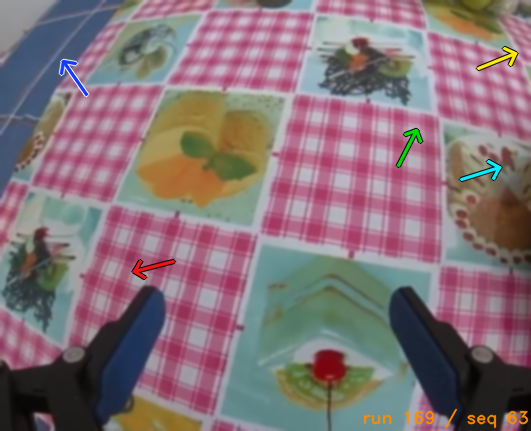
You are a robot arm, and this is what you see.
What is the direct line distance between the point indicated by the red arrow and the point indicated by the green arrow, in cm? about 24.1 cm
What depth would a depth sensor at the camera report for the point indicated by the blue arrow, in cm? about 33.5 cm
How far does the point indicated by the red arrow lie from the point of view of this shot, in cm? about 21.0 cm
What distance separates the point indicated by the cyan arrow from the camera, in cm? about 20.2 cm
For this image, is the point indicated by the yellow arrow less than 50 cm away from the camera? yes
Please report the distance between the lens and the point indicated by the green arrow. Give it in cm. about 22.3 cm
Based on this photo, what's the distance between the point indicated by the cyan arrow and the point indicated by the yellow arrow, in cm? about 18.5 cm
